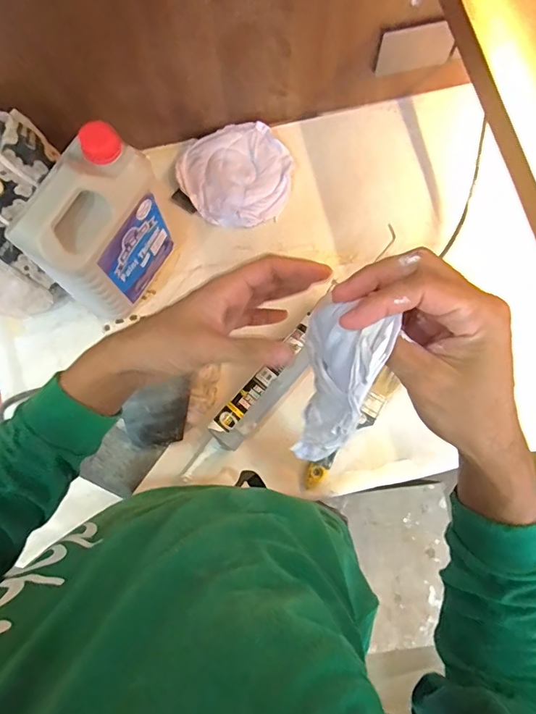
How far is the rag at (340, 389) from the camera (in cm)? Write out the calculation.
Endpoints: (355, 301), (310, 462)
Real size ~ 10.6 cm
Size in pixels = sqrt((355 - 310)**2 + (462 - 301)**2) = 167 px
Focal length ~ 470 px
Depth = focal length * real size / size in pixels = 470 * 10.6 / 167 = 29.8 cm
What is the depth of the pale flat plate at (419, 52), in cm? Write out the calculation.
Endpoints: (376, 58), (454, 43)
Real size ~ 11.9 cm
Size in pixels = sqrt((454 - 376)**2 + (58 - 43)**2) = 79 px
Depth = focal length * real size / size in pixels = 470 * 11.9 / 79 = 70.8 cm
